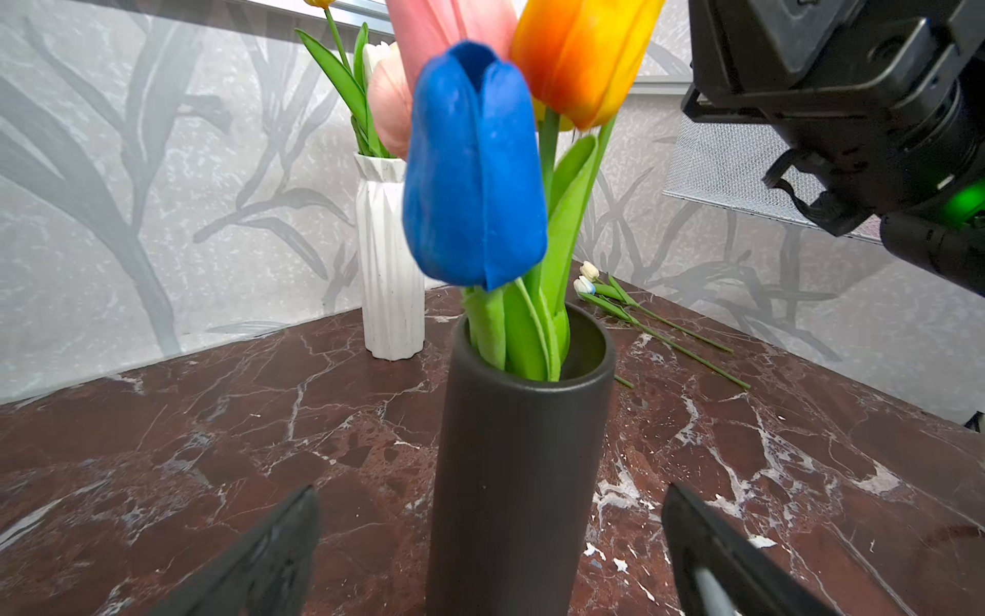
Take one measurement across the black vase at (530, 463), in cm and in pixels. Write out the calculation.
Real size ≈ 6.7 cm
Edges: (438, 451), (596, 472)
Size in pixels = sqrt((596 - 438)^2 + (472 - 451)^2) = 159 px
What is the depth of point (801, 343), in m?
0.61
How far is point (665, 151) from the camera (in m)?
0.72
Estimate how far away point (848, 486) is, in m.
0.36
